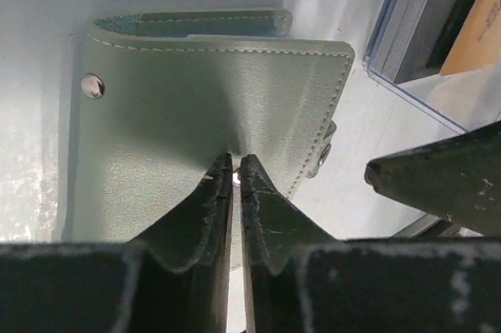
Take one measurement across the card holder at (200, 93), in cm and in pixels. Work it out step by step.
True size ≈ 8.2 cm
Edge pixels: (70, 129), (330, 120)
Size in pixels = √((330 − 70)² + (129 − 120)²) = 260 px
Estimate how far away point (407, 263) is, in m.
0.034
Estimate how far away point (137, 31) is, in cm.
12.4
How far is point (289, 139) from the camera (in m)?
0.152
